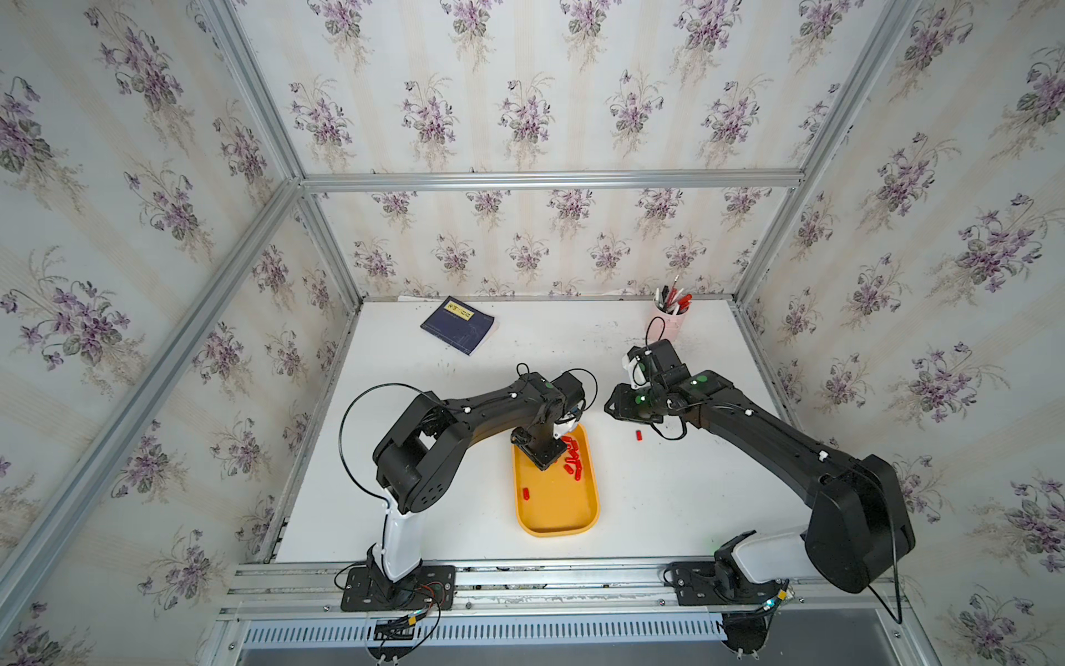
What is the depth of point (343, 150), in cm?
92.2
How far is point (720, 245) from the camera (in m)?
1.14
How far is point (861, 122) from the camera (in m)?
0.83
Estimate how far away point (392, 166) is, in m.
0.96
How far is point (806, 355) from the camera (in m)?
0.99
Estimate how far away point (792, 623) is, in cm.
71.6
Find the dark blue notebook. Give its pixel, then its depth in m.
(467, 328), 1.143 m
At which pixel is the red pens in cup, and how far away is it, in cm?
(672, 299), 108.6 cm
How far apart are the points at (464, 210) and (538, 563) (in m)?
0.83
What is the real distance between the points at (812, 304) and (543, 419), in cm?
76.5
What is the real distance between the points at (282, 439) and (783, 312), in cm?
128.4
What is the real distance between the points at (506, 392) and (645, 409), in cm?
26.7
